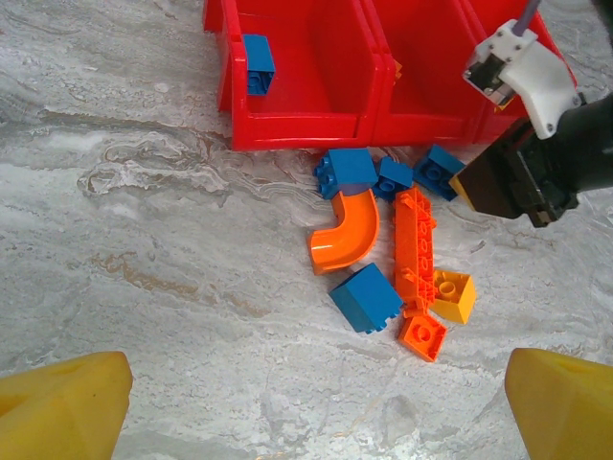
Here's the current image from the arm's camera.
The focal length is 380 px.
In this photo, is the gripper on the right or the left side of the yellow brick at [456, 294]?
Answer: left
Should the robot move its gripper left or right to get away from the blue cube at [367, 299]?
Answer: left
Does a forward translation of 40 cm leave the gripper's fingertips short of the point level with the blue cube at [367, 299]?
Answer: no
